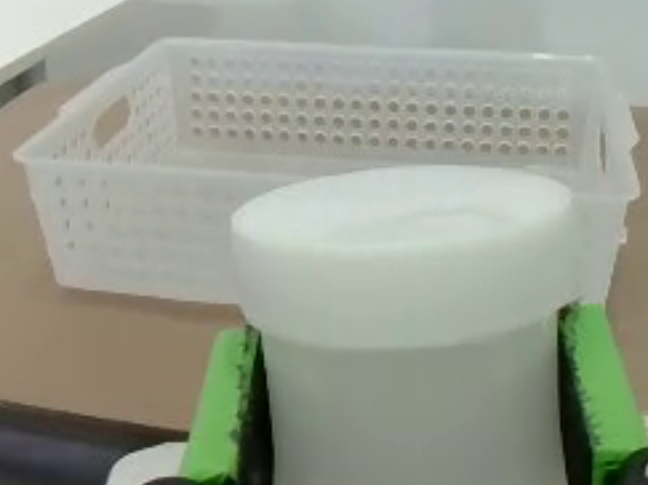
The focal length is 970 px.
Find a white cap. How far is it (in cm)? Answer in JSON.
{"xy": [406, 257], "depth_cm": 11.7}
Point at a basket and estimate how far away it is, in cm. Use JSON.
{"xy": [193, 129], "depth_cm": 63.1}
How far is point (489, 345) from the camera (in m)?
0.121
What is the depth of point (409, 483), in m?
0.122
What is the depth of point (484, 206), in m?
0.132
